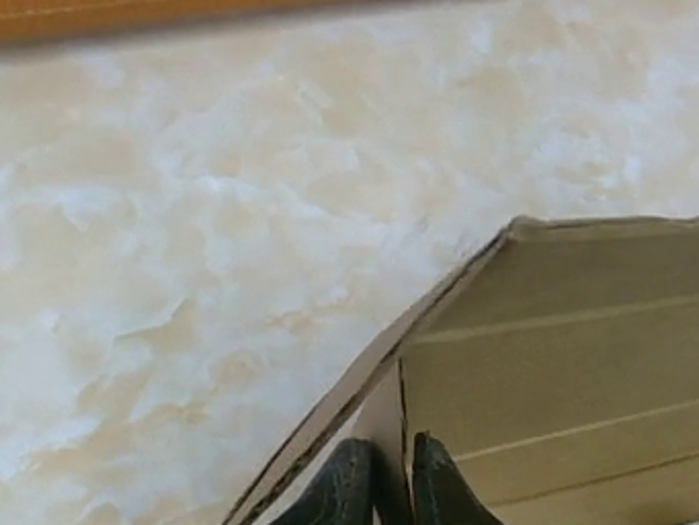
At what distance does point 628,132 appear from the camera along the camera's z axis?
1.085ft

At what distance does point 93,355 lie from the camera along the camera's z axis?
25.6cm

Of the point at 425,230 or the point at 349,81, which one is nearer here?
the point at 425,230

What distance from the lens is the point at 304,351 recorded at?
0.267 metres

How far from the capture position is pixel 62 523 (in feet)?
0.760

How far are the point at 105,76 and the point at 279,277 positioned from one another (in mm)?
100

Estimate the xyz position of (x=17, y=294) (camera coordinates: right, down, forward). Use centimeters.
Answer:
(-10.6, 1.1, 26.1)

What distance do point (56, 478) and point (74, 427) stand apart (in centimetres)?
1.6

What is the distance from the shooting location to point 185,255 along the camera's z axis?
0.276m

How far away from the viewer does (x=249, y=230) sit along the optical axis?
0.931ft

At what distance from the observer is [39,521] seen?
231mm

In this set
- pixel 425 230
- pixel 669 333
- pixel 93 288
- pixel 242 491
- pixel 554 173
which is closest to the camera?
pixel 669 333

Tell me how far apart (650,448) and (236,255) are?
152 mm

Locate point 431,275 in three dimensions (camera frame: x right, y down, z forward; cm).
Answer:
(2.9, 0.5, 28.7)

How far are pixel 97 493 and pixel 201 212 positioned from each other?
101 mm

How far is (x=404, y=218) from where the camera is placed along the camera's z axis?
0.296m

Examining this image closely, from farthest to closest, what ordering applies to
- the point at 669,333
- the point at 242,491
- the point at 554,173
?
the point at 554,173 > the point at 242,491 > the point at 669,333

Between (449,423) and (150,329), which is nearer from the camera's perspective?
(449,423)

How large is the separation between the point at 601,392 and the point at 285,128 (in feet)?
0.538

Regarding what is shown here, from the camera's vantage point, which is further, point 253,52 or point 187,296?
point 253,52

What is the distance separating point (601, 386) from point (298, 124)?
165mm

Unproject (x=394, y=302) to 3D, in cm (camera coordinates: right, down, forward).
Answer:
(1.6, 1.4, 28.0)

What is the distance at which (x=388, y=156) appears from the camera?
1.005ft
